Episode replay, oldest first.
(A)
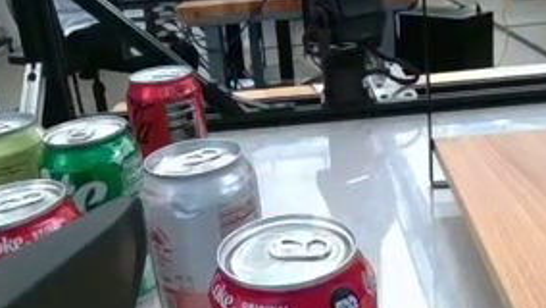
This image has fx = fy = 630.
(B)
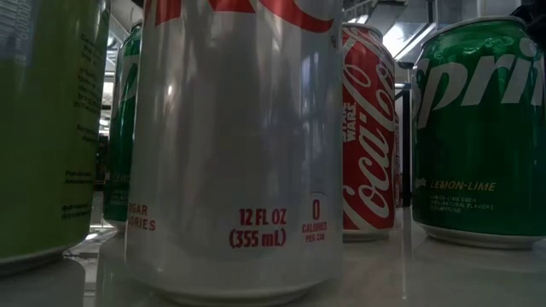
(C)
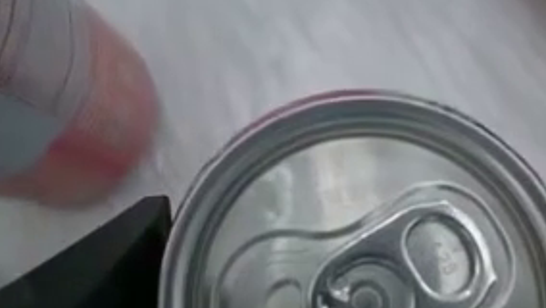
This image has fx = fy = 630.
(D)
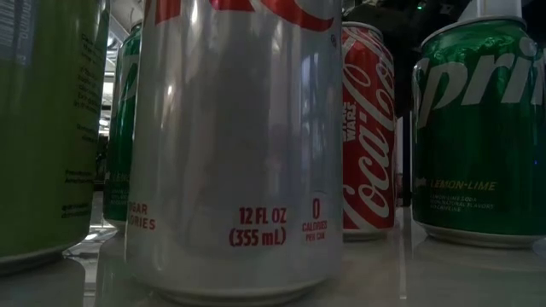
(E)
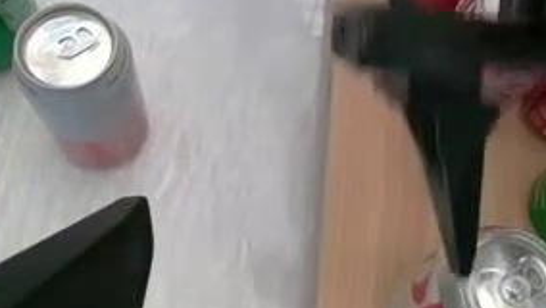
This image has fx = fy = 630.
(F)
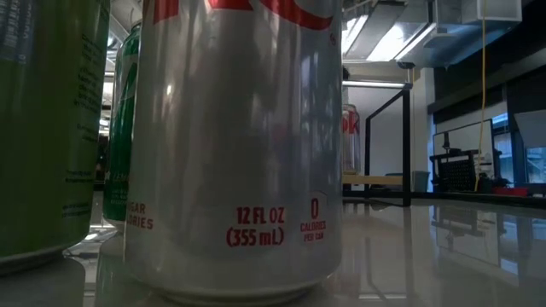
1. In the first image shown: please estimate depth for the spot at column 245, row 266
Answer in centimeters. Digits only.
23.3
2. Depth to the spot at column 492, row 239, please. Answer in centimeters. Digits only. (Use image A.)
37.6
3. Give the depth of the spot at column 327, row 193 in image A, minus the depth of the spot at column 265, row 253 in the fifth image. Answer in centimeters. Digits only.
12.6
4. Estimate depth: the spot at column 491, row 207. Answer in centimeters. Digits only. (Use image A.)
41.6
